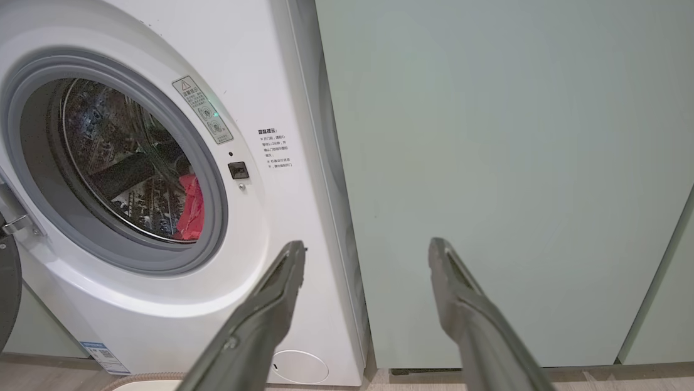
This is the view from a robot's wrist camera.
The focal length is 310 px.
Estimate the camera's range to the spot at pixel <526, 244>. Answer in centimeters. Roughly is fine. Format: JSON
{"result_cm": 39}
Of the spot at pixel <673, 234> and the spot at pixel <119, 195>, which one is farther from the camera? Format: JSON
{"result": "spot at pixel <119, 195>"}
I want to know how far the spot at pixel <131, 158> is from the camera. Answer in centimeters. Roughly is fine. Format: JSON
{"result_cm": 69}
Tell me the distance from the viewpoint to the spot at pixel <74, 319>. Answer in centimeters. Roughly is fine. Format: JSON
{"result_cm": 60}
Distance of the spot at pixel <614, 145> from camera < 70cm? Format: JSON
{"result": true}
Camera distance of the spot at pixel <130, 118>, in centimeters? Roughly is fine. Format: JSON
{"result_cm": 68}
